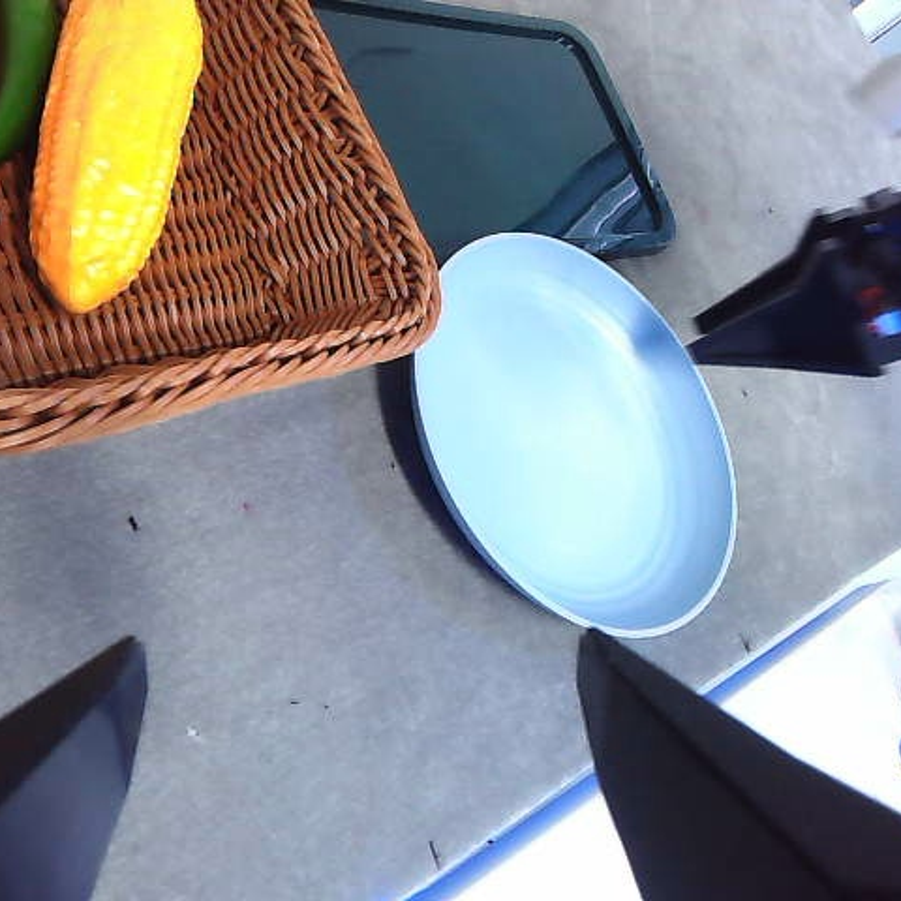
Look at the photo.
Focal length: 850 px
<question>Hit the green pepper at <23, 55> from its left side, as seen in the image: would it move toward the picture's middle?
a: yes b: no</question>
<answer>a</answer>
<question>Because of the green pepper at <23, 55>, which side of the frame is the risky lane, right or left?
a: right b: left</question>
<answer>b</answer>
